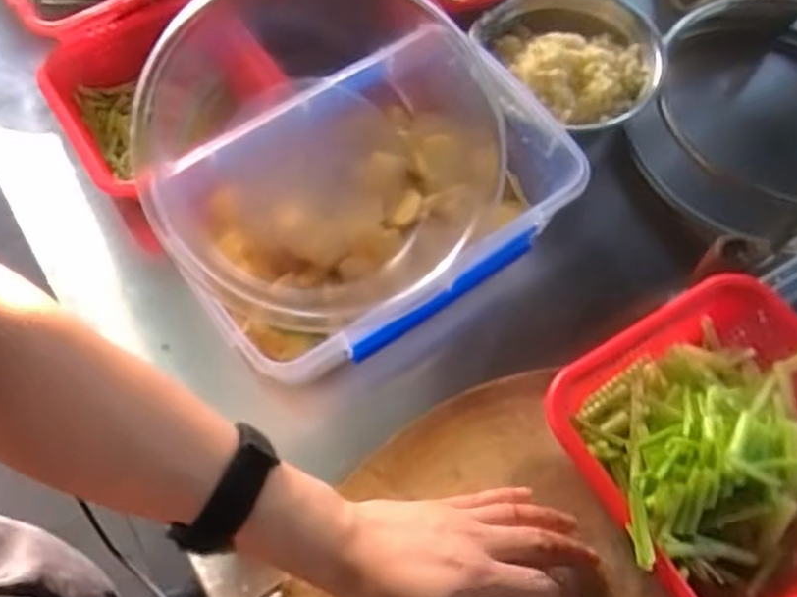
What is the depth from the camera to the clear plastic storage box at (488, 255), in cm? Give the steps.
Edges: (235, 346), (545, 107)
Actual span parallel to the image plane ≈ 31.0 cm
Span in pixels = √((545 − 235)² + (346 − 107)²) = 391 px
Focal length ≈ 730 px
Distance = focal length × actual span / span in pixels = 730 × 31.0 / 391 = 57.9 cm
